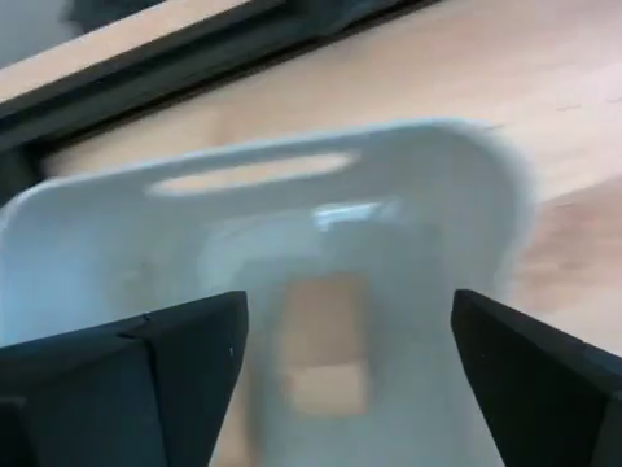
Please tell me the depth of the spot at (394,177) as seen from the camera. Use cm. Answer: Around 17.3 cm.
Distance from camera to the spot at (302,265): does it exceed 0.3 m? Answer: No
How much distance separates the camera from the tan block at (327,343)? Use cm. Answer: About 17.7 cm.
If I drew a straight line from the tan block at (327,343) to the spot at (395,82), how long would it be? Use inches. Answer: Looks like 4.5 in.
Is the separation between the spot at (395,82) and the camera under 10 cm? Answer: No
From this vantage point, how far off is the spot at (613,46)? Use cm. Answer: Roughly 17.1 cm.
